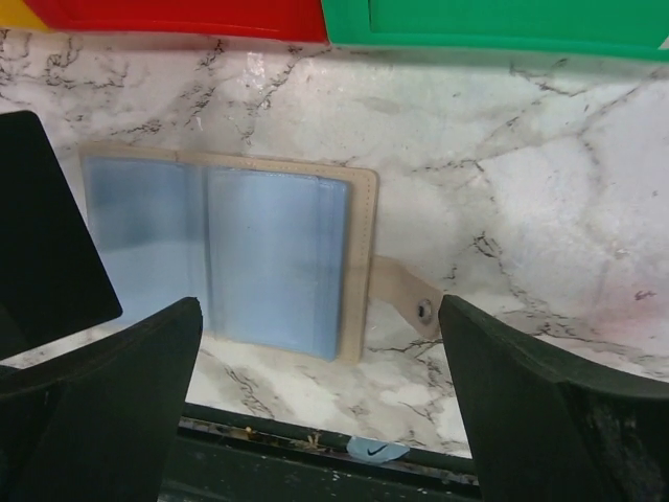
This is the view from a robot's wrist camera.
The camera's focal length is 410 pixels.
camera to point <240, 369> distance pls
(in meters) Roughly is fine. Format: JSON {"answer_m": 0.24}
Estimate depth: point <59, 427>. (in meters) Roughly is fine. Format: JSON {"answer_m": 0.07}
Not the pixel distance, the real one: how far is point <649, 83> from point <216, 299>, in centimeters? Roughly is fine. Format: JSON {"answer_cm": 22}
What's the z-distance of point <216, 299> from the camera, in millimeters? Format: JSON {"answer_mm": 226}
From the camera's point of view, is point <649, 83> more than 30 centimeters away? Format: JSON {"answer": false}
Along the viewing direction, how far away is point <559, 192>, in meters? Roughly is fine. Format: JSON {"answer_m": 0.17}
